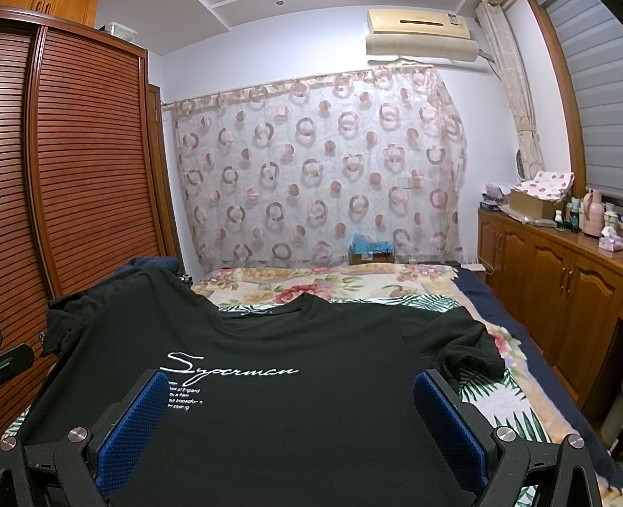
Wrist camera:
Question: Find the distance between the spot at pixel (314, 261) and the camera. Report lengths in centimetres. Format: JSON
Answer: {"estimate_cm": 223.6}

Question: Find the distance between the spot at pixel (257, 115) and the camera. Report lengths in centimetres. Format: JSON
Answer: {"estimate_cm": 203.5}

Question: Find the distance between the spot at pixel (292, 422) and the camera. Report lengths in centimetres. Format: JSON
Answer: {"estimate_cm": 24.5}

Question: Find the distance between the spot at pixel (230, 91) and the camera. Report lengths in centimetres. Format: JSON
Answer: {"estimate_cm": 200.8}

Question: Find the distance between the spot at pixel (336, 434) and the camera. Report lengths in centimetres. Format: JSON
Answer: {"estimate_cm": 22.8}

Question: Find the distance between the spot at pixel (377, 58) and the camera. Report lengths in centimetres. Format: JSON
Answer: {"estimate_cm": 179.9}

